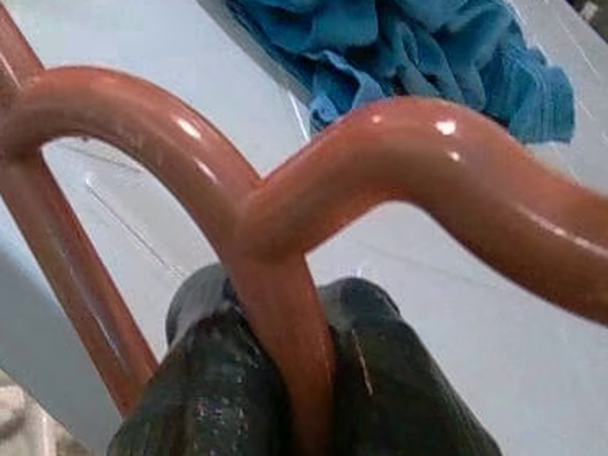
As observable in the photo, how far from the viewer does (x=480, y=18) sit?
1.011 ft

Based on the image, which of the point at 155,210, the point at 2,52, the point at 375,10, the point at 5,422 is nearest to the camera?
the point at 2,52

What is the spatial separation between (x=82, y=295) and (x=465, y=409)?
0.189ft

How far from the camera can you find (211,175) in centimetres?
6.6

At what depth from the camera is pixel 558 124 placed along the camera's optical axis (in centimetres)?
33.8

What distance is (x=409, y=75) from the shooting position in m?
0.299

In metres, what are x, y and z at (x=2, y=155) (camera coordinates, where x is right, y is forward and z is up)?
(-0.042, 0.091, 0.010)

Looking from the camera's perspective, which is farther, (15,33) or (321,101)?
(321,101)

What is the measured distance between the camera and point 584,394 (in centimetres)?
26.4

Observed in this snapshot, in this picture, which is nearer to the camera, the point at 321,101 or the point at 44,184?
the point at 44,184

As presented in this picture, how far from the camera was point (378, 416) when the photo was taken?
0.203 ft

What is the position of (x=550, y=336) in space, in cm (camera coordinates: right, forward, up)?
(10.0, 27.5, -4.5)

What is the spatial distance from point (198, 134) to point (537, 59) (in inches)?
11.92

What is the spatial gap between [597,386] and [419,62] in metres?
0.157

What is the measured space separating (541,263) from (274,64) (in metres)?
0.226

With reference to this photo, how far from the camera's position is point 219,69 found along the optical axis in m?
0.243

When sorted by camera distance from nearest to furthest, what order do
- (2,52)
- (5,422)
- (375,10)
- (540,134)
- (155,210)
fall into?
(2,52), (155,210), (375,10), (540,134), (5,422)

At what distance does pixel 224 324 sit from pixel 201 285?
0.040 ft

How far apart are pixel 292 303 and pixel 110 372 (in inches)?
1.90

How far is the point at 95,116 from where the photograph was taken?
7.4cm

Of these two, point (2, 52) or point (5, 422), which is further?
point (5, 422)

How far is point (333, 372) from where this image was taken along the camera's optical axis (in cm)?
6.9

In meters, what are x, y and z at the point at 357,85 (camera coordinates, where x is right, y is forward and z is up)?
(0.020, 0.265, 0.055)
